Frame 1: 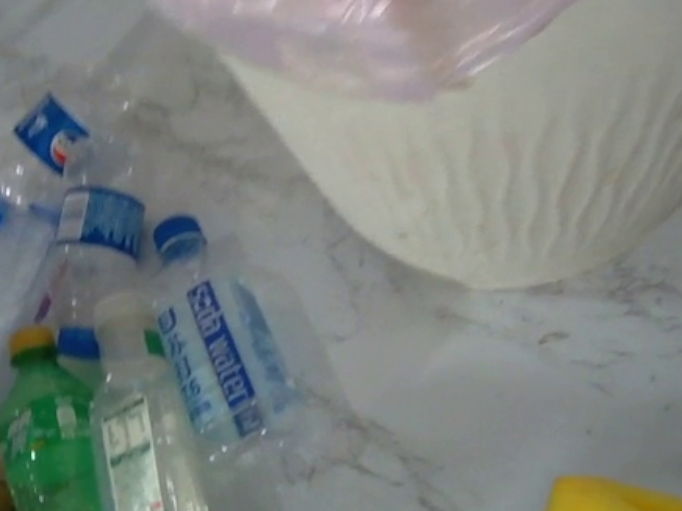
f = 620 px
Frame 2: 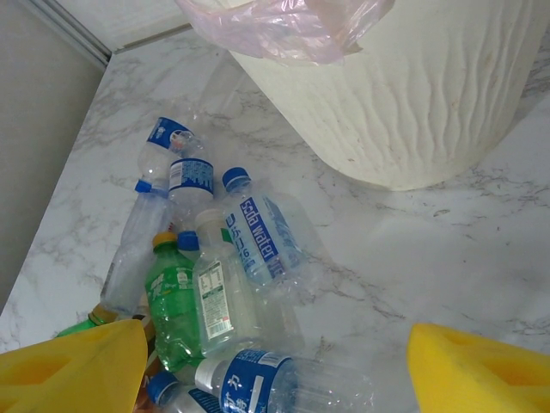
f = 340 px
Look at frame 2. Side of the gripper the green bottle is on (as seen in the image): left
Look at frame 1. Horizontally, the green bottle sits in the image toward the left.
